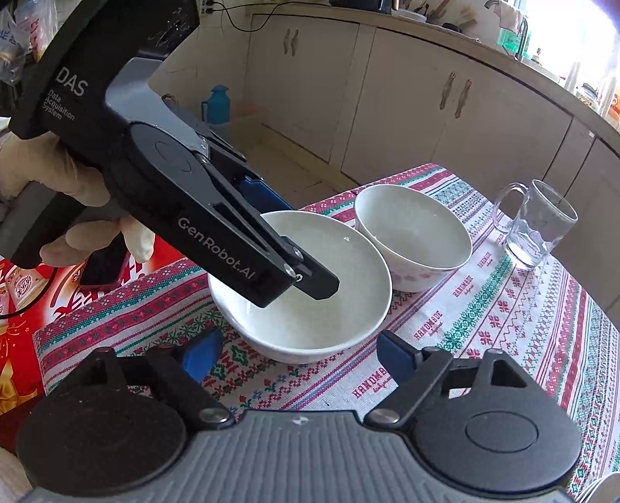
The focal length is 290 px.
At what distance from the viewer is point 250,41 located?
125.6 centimetres

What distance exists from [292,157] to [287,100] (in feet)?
1.041

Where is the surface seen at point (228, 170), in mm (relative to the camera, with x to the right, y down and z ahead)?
(-49, -65, 187)

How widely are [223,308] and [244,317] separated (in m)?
0.033

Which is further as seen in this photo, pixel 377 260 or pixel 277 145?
pixel 277 145

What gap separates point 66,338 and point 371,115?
1152 mm

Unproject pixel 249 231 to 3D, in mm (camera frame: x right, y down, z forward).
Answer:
(-19, -13, 107)

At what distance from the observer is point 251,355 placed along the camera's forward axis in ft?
0.603

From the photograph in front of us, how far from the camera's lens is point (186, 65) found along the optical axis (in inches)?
45.71

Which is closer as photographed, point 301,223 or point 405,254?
point 301,223

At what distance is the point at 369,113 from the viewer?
99.8 centimetres

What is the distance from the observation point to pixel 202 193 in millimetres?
93

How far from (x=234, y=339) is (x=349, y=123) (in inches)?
45.12

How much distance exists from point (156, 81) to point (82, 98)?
1526 millimetres

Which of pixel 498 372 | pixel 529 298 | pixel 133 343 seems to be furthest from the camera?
pixel 529 298

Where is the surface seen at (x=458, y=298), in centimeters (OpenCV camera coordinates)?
(15.1, 3.1, 24.4)

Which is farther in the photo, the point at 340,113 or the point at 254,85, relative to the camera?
the point at 254,85

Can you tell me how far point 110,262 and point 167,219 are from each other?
36.3 centimetres

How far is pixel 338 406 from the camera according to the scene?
0.168m

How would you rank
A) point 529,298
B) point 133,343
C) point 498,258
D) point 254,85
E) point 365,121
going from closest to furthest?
1. point 133,343
2. point 529,298
3. point 498,258
4. point 365,121
5. point 254,85

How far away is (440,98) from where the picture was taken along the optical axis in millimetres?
754

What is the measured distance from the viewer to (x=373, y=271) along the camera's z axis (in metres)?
0.187

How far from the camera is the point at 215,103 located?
1.265m
